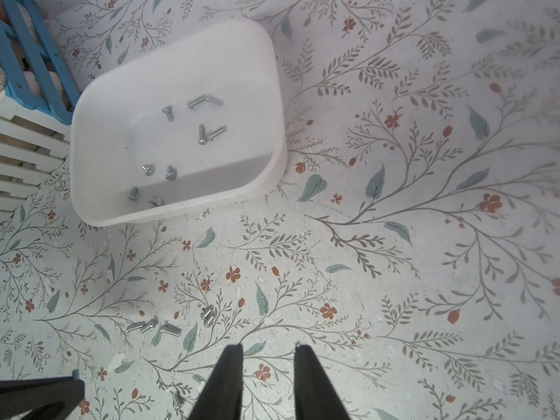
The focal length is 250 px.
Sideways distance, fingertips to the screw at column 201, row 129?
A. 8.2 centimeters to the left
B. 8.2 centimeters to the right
A
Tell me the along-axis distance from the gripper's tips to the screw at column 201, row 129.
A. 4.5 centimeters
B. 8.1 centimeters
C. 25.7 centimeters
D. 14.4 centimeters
C
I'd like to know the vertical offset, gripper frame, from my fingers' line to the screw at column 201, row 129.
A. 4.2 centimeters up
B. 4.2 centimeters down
A
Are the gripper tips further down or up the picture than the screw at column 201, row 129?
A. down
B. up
A
